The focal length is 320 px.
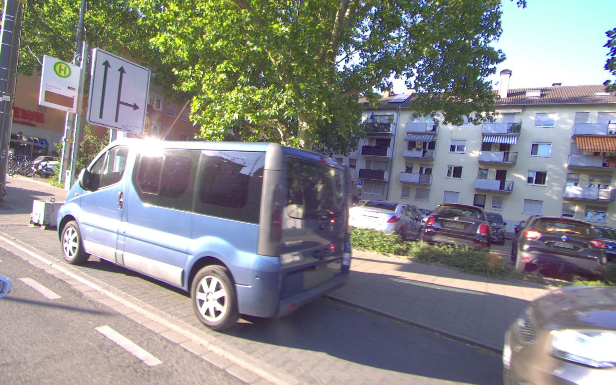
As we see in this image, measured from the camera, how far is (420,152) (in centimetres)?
3550

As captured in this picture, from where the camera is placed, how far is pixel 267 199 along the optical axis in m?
2.94

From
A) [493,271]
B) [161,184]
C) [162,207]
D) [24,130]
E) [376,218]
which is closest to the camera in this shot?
[162,207]

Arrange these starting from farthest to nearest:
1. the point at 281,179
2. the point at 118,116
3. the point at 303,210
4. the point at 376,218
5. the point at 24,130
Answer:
the point at 24,130 → the point at 376,218 → the point at 118,116 → the point at 303,210 → the point at 281,179

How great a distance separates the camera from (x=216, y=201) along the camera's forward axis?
147 inches

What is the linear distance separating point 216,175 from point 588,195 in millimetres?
35546

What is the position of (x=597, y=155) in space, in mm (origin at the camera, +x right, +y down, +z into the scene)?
(26554, -4013, 29192)

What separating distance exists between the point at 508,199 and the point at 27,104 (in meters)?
45.6

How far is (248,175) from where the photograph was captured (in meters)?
3.30

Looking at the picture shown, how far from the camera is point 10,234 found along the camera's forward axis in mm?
6184

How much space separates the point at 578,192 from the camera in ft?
93.2

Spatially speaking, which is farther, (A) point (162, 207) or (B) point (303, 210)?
(A) point (162, 207)

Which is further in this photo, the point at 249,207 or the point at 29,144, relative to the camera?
the point at 29,144

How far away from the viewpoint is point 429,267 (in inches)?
291

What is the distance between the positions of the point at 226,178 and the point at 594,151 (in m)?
34.9

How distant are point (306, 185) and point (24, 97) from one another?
35.1 m

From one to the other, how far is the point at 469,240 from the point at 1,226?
429 inches

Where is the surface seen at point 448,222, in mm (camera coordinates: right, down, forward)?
(3801, 563, 8684)

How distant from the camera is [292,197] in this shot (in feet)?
10.3

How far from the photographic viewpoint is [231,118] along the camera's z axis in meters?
10.6

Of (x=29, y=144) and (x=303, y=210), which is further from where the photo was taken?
(x=29, y=144)

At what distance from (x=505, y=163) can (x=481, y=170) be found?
12.9 ft

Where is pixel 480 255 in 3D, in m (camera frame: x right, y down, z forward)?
(4.01, 1.23, 7.44)
